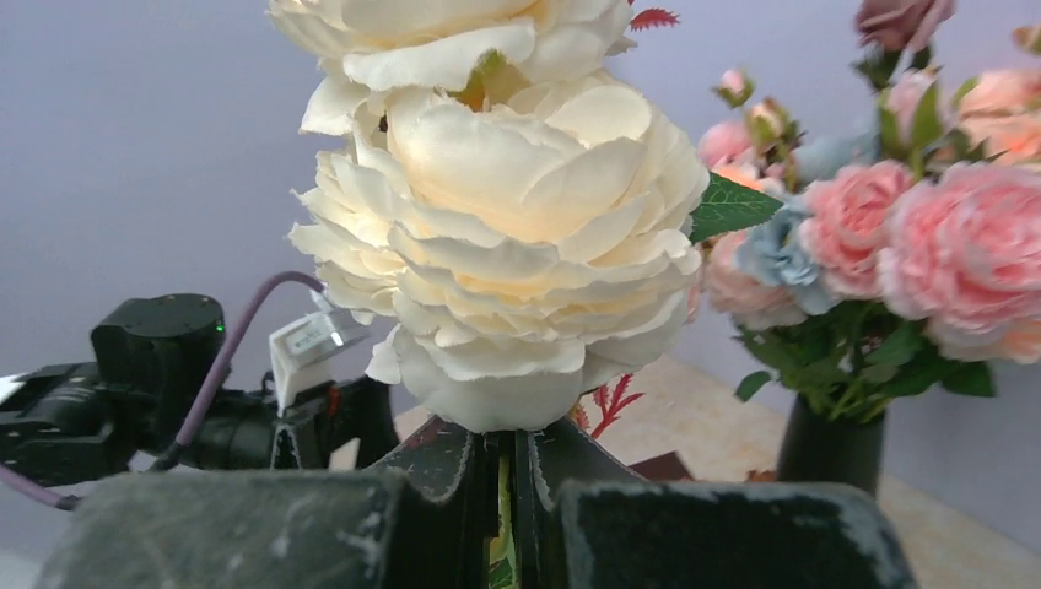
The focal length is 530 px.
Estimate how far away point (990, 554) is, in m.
0.540
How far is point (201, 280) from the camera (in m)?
0.698
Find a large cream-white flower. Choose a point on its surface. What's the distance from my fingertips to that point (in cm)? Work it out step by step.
Where the fingertips would meet: at (507, 371), depth ≈ 14.9 cm
Large cream-white flower: at (496, 233), depth ≈ 7.3 cm
Ahead = object depth - fingertip depth = 7.3 - 14.9 = -7.6 cm
Right of the fingertips ≈ 0.1 cm
Down from the fingertips ≈ -2.9 cm
Total distance = sqrt(ahead^2 + right^2 + down^2) = sqrt((-7.6)^2 + 0.1^2 + (-2.9)^2) = 8.1 cm
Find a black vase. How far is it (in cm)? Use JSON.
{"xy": [829, 448], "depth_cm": 46.9}
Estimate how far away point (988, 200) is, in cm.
21.6
